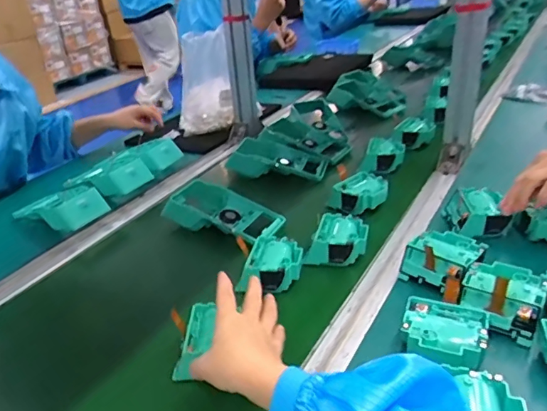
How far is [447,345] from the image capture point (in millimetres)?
445

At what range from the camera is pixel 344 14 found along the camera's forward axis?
98.83 inches

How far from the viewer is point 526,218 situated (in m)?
0.66

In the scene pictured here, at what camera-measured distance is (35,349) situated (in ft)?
2.50

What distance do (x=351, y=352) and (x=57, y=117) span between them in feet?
2.90

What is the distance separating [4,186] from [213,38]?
539 mm

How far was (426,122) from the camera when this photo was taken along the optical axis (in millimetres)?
987

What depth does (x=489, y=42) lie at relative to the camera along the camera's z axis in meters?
1.63

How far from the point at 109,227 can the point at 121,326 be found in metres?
0.19

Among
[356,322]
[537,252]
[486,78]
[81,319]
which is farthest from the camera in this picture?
[486,78]

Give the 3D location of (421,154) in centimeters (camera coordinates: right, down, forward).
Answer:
(28.5, -9.8, 94.8)

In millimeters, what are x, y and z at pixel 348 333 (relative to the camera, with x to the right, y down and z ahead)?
(80, 137, 513)

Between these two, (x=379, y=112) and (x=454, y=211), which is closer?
(x=454, y=211)

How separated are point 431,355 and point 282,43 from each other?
1.46 meters

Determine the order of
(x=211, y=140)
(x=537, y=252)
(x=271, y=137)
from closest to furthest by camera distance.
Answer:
(x=537, y=252)
(x=271, y=137)
(x=211, y=140)

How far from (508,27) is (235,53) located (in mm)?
1650

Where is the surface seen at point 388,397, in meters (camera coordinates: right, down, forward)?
(0.071, 0.119, 0.296)

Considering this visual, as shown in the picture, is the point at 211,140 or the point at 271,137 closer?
the point at 271,137

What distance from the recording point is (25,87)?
0.96 metres

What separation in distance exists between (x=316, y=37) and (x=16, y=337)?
233.5 cm

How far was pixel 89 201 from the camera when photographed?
0.74 metres

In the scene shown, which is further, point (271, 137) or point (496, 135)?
point (496, 135)

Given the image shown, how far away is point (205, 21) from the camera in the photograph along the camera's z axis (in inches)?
61.08
